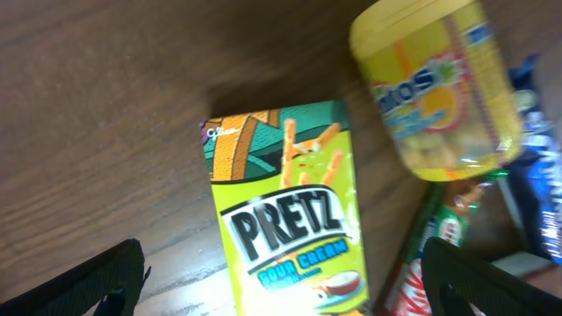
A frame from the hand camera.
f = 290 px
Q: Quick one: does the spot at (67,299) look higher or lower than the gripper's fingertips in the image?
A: Lower.
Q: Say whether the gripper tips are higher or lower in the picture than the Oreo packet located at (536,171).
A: Lower.
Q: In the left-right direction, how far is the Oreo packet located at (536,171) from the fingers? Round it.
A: Right 15 centimetres.
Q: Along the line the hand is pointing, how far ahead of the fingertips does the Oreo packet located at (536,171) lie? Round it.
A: Roughly 8 centimetres.
